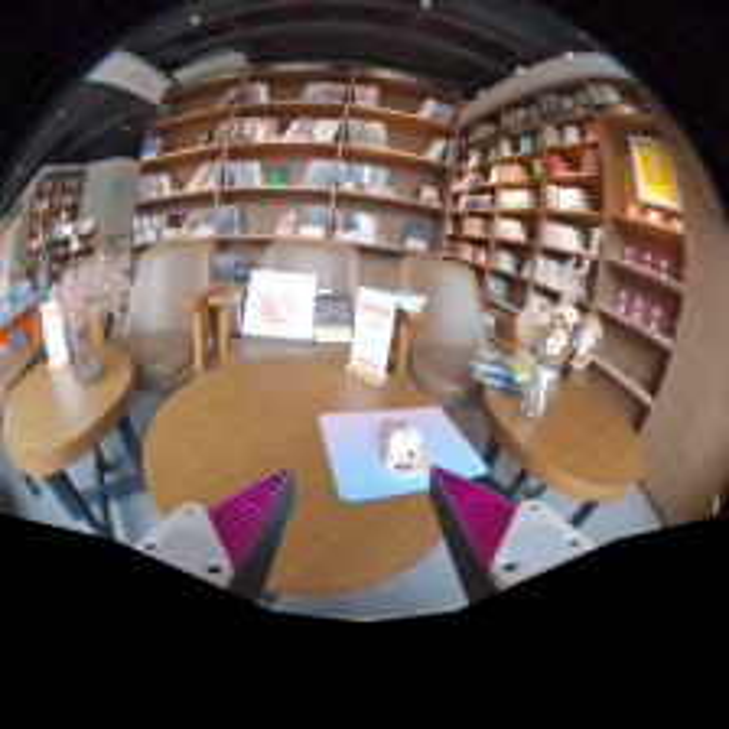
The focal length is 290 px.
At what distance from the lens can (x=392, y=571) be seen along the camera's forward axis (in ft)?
0.878

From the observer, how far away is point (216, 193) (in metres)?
1.549

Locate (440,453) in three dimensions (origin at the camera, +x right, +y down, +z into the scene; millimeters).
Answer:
(133, 158, 468)

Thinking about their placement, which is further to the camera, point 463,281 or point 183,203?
point 183,203

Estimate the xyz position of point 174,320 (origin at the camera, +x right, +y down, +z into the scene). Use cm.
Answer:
(-86.0, -19.3, 106.5)

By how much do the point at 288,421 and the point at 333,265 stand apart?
2.901ft

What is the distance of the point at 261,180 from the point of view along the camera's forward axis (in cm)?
161.5

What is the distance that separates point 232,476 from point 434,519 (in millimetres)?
292

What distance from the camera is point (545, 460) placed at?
46.6 centimetres

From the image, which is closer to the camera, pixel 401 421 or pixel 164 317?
pixel 401 421

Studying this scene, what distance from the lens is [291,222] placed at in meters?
1.968

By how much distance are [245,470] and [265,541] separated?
0.326 m

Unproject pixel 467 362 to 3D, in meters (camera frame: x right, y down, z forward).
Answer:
(0.427, -0.002, 1.142)

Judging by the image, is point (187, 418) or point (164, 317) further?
point (164, 317)

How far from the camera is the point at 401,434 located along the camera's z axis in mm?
432

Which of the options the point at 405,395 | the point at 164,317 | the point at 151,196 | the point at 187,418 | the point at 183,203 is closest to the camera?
the point at 187,418

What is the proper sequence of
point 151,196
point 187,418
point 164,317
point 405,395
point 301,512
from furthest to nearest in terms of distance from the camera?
point 151,196
point 164,317
point 405,395
point 187,418
point 301,512

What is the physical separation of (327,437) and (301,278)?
83.6 cm

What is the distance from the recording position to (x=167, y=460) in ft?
1.135

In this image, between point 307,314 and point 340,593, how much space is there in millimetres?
1020

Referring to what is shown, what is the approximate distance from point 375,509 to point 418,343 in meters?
0.997

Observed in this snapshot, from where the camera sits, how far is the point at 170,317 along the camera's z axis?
3.476 feet

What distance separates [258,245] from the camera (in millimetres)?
2027
